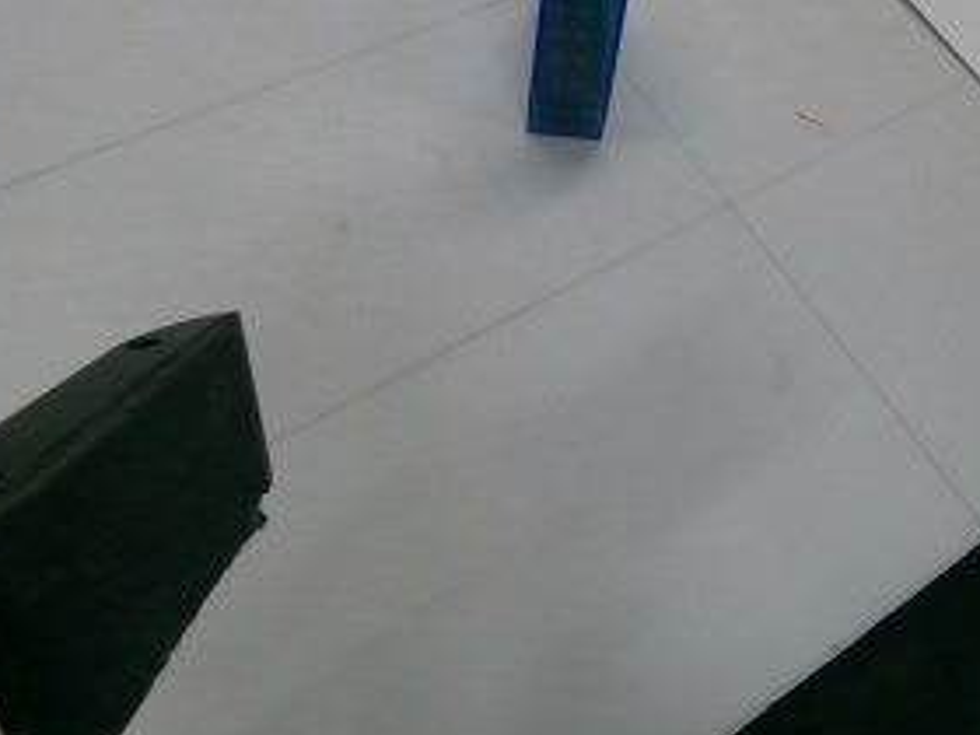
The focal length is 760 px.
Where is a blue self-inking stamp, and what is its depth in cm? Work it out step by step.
Location: (582, 103)
Endpoints: (537, 59), (614, 68)
Size in the image = √((614 − 537)² + (68 − 59)²) = 78 px
Physical size ≈ 1.9 cm
Depth = focal length × physical size / size in the image = 760 × 1.9 / 78 = 18.5 cm
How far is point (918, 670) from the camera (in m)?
0.168
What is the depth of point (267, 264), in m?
0.182
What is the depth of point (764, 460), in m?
0.180
